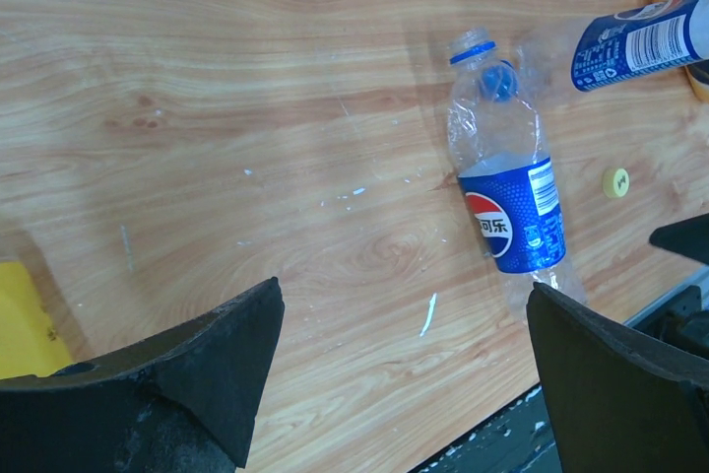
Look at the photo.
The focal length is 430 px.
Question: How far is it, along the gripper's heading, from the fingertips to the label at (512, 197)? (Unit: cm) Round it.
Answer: 12 cm

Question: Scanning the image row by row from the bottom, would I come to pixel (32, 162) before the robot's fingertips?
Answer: no

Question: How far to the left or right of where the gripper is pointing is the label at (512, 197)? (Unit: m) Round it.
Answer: 0.07 m right

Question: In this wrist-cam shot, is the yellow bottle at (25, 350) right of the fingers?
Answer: no

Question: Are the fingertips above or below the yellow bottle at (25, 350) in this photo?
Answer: above

